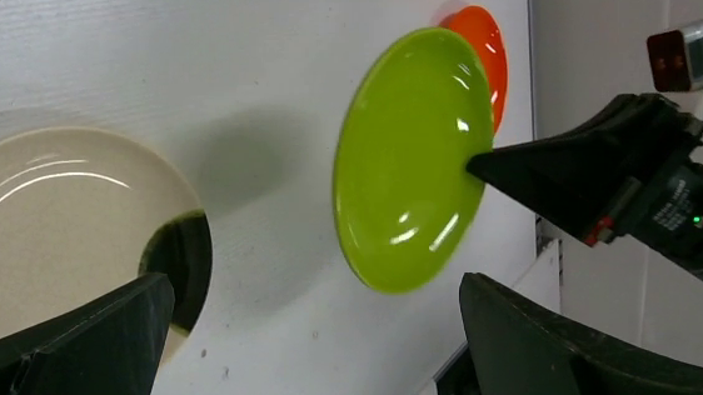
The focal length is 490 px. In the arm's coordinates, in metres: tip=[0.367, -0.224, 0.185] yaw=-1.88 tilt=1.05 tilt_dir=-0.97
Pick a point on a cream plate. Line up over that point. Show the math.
Cream plate: at (46, 221)
Where the gripper would land: (96, 232)
Gap right in the image ≈ -0.024 m
Gap up in the image ≈ 0.008 m
Image right, in the arm's axes = (cos(yaw), sin(yaw)) = (cos(-1.88), sin(-1.88)) = (-0.304, -0.953)
Image up, in the arm's axes = (-sin(yaw), cos(yaw)) = (0.953, -0.304)
Move = gap right × image right + gap up × image up = -0.024 × (-0.304, -0.953) + 0.008 × (0.953, -0.304) = (0.015, 0.020) m
Goal = tip + move = (0.367, -0.224) + (0.015, 0.020) = (0.382, -0.204) m
Length of the move = √(0.015² + 0.020²) = 0.025 m
Already lined up (within 0.02 m)? 0.025 ≥ 0.02, so no
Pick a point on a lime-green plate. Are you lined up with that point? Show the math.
Lime-green plate: at (419, 119)
Where the gripper would land: (96, 232)
Gap right in the image ≈ 0.148 m
Gap up in the image ≈ 0.061 m
Image right, in the arm's axes = (cos(yaw), sin(yaw)) = (cos(-1.88), sin(-1.88)) = (-0.304, -0.953)
Image up, in the arm's axes = (-sin(yaw), cos(yaw)) = (0.953, -0.304)
Move = gap right × image right + gap up × image up = 0.148 × (-0.304, -0.953) + 0.061 × (0.953, -0.304) = (0.013, -0.160) m
Goal = tip + move = (0.367, -0.224) + (0.013, -0.160) = (0.380, -0.384) m
Length of the move = √(0.013² + (-0.160)²) = 0.161 m
Lined up (within 0.02 m)? 0.161 ≥ 0.02, so no
